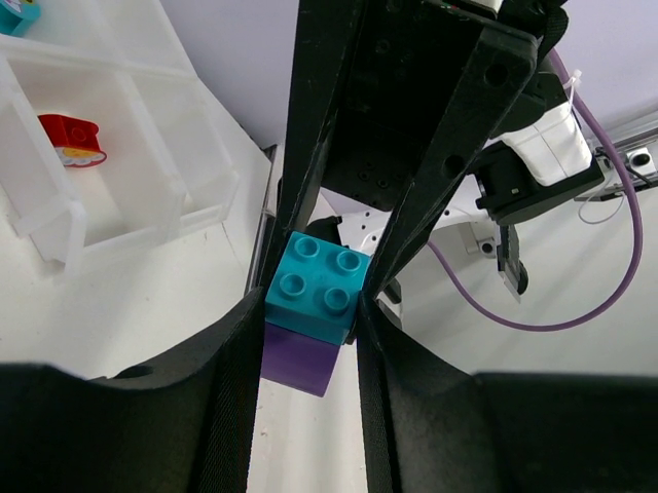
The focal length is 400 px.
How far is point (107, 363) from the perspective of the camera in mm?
370

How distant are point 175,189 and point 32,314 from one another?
0.17m

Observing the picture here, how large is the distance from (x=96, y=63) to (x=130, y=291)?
22.3 cm

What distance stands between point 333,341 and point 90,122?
1.235ft

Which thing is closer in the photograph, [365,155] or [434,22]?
[434,22]

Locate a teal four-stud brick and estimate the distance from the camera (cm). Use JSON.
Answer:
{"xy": [319, 282], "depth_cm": 14.2}

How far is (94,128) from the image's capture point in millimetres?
394

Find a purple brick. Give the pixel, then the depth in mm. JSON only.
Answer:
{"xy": [300, 361], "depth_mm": 150}

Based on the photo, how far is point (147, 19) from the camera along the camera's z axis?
1.598 ft

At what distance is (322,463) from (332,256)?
0.57 metres

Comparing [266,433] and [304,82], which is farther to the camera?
[266,433]

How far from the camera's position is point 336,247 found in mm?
148

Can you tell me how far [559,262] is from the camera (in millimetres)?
1214

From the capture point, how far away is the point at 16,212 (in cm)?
34.3

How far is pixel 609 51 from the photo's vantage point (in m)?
0.66

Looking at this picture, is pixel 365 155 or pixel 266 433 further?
pixel 266 433

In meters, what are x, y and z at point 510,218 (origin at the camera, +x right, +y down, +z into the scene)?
(0.202, -0.034, 0.443)

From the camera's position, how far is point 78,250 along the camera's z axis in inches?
13.07

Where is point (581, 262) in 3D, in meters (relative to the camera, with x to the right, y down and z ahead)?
(0.771, 0.041, 1.212)
